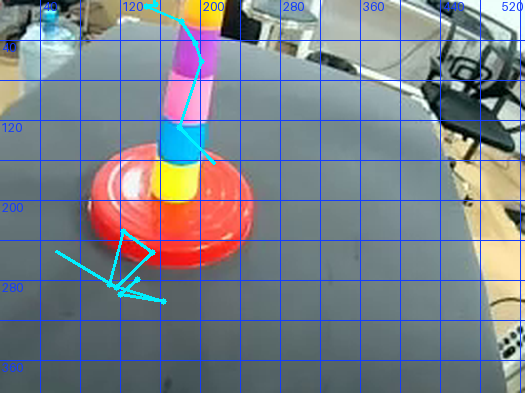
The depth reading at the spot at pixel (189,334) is 34 cm.
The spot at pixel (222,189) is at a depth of 46 cm.
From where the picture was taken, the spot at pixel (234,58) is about 86 cm away.
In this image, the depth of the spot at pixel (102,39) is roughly 82 cm.
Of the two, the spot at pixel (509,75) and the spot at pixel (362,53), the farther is the spot at pixel (362,53).
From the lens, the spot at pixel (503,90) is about 229 cm away.
